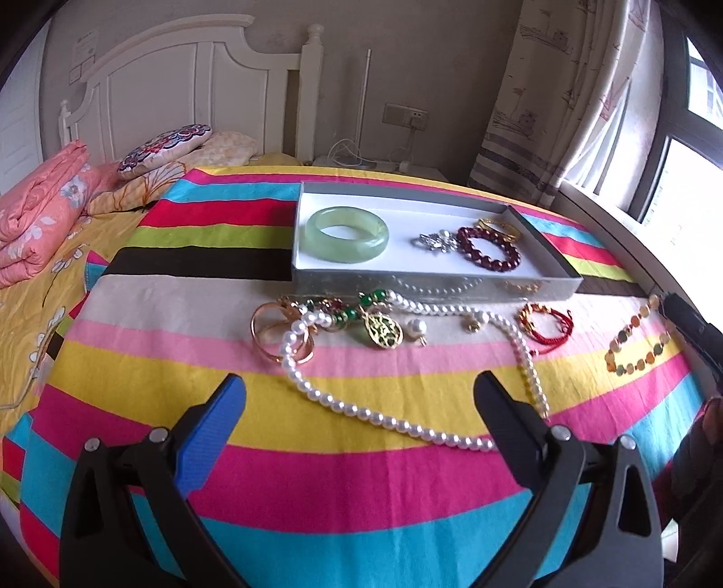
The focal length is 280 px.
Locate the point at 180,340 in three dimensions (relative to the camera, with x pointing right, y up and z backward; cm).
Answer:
(-12.2, -2.9, -15.9)

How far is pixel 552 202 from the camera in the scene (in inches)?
24.45

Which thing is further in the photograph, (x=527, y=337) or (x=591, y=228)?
(x=591, y=228)

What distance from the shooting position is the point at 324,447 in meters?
0.128

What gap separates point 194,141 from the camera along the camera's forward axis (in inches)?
27.24

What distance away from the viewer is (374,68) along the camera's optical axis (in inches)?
30.90

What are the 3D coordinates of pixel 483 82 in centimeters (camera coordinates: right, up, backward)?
(49.5, 86.9, -79.2)

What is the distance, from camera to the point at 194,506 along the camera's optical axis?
3.50 inches

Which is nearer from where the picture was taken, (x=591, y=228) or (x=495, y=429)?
(x=495, y=429)

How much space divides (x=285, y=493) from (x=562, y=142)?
0.831m

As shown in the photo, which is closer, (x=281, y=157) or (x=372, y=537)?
(x=372, y=537)

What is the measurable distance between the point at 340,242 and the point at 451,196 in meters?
0.192

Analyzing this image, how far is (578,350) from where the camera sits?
19.6 cm

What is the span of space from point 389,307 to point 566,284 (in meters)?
0.196

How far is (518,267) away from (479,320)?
0.127 metres

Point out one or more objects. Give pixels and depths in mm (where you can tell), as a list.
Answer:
- grey box (406, 282): 195 mm
- silver brooch (433, 240): 269 mm
- pearl necklace (384, 418)
- gold pendant (384, 332): 178 mm
- red cord bracelet (547, 326)
- gold bangle (497, 224)

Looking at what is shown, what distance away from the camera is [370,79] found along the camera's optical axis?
0.818 metres

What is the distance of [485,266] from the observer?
0.859 ft
